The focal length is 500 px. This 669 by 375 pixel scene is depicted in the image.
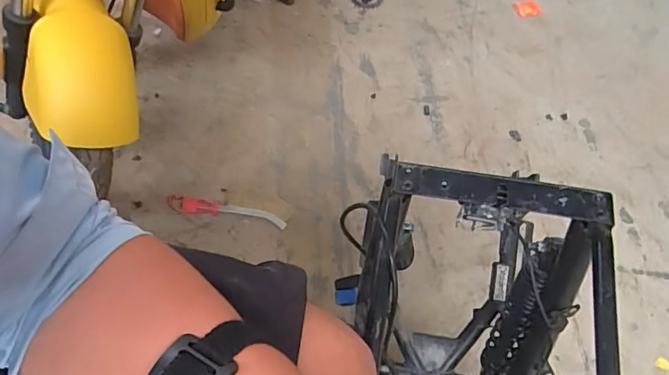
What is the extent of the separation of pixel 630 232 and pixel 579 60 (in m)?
0.47

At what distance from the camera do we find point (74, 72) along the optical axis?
0.68 m

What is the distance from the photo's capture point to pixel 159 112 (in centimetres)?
106.7

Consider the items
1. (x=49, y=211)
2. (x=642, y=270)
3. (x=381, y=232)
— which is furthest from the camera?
(x=642, y=270)

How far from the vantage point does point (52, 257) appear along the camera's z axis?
0.886 feet

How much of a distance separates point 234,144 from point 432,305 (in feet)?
1.69

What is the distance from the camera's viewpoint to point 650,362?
2.931 ft

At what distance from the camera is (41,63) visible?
677 millimetres

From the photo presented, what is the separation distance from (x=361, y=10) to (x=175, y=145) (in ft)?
1.91

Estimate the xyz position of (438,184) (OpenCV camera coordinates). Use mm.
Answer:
(101, -3, 482)

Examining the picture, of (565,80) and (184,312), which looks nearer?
(184,312)

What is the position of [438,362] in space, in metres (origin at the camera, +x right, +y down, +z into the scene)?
(0.153, 0.257, 0.733)

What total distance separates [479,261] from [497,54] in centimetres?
56.9

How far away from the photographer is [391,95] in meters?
1.14

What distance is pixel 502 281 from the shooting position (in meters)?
0.73

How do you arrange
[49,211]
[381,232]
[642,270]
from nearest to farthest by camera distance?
[49,211] → [381,232] → [642,270]

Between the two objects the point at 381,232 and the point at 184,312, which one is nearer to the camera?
the point at 184,312

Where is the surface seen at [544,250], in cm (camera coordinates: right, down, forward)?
(24.2, 7.3, 57.4)

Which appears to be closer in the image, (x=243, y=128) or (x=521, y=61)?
(x=243, y=128)

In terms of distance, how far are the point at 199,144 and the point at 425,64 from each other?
57.3 centimetres

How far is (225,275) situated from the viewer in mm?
357

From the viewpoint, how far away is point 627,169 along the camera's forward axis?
3.614 ft

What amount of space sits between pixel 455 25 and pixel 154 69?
2.457 feet
